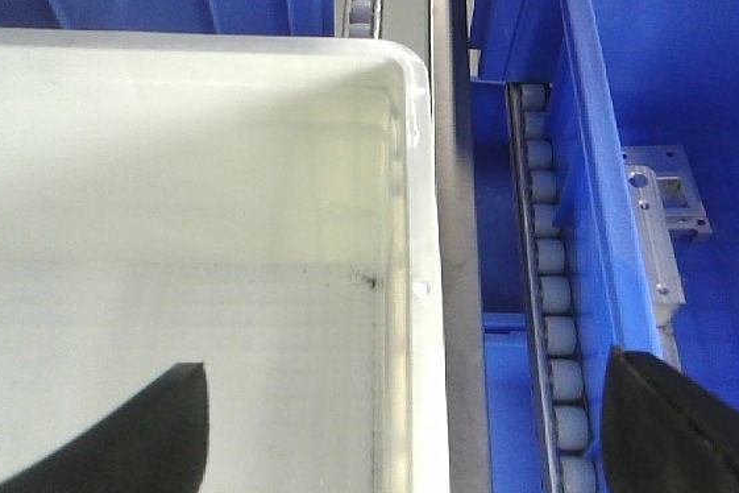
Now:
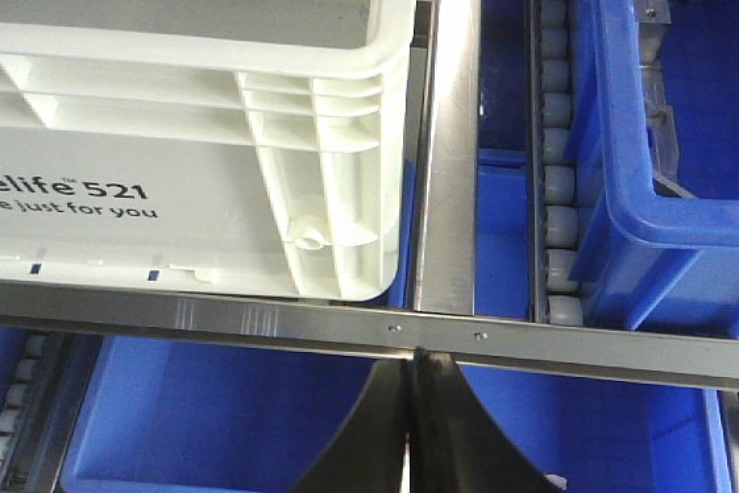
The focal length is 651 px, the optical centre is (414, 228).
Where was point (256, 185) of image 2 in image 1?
out of view
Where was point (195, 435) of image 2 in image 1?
out of view
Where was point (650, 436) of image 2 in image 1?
out of view
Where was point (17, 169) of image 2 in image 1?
out of view
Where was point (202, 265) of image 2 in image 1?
out of view
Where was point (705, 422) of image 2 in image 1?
out of view
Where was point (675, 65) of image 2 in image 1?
[686, 324]
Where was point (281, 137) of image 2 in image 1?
out of view
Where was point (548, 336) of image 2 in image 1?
out of view
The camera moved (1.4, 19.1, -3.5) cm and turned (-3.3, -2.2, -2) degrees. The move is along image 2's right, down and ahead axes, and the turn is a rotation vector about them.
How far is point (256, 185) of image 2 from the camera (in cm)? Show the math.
Match in image 1: out of view, so can't triangulate
Depth ≈ 31.5 cm
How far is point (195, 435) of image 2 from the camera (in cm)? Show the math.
Match in image 1: out of view, so can't triangulate
Depth ≈ 82.5 cm
